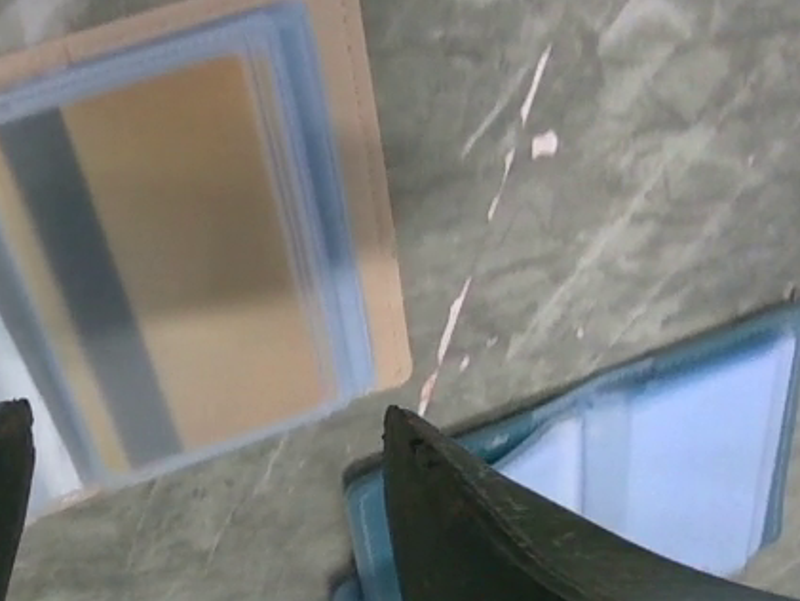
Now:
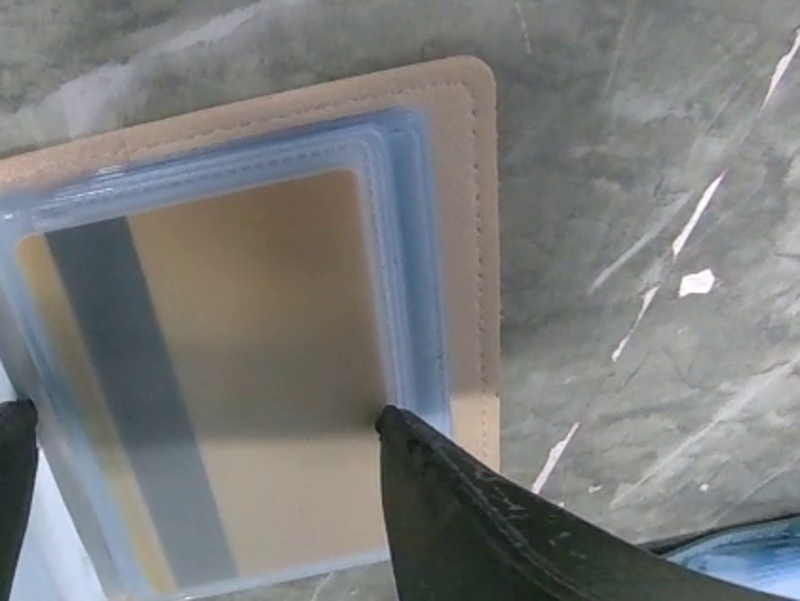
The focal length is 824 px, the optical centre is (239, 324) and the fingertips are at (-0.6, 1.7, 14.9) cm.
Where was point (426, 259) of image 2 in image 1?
[325, 132]
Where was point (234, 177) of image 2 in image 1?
[152, 67]
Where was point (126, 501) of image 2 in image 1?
[82, 386]
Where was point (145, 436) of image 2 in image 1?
[94, 321]
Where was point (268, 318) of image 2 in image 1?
[188, 194]
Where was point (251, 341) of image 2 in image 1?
[175, 217]
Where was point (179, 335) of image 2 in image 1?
[111, 214]
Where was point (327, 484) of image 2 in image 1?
[258, 354]
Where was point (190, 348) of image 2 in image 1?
[122, 226]
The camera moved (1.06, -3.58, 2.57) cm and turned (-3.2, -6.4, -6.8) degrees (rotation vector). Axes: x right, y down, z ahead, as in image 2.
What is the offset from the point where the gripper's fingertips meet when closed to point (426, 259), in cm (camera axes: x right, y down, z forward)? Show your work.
Match in image 1: (325, 132)
Lens distortion: small
Without the rotation = (325, 132) rotated by (3.2, 6.4, 6.8) degrees = (447, 96)
Disparity in y = 96 - 259 = -163 px
Pixels from centre = 96 - 324 = -228 px
Depth = (focal length * move down - pixels from centre * move ahead) / disparity = (824 * (-3.58) - (-228) * 2.57) / (-163) = (-2949.92 - (-585.96)) / (-163) = -2363.96 / (-163) = 14.5 cm
Right of the camera = (x - centre x) * depth / focal length = (426 - 239) * 14.5 / 824 = 3.3 cm
Down from the camera = (y - centre y) * depth / focal length = (259 - 324) * 14.5 / 824 = -1.1 cm
Offset = (right, down, depth) - fingertips = (3.3, -1.1, 14.5) - (-0.6, 1.7, 14.9) = (3.9, -2.8, -0.4) cm
Between the fingers? no
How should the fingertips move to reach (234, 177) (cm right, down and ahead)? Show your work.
Match in image 1: (152, 67)
Lens distortion: small
Without the rotation = (152, 67) rotated by (3.2, 6.4, 6.8) degrees = (278, 13)
Disparity in y = 13 - 177 = -164 px
Pixels from centre = 13 - 324 = -311 px
Depth = (focal length * move down - pixels from centre * move ahead) / disparity = (824 * (-3.58) - (-311) * 2.57) / (-164) = (-2949.92 - (-799.27)) / (-164) = -2150.65 / (-164) = 13.1 cm
Right of the camera = (x - centre x) * depth / focal length = (234 - 239) * 13.1 / 824 = -0.1 cm
Down from the camera = (y - centre y) * depth / focal length = (177 - 324) * 13.1 / 824 = -2.3 cm
Offset = (right, down, depth) - fingertips = (-0.1, -2.3, 13.1) - (-0.6, 1.7, 14.9) = (0.5, -4.0, -1.8) cm
Between the fingers? no
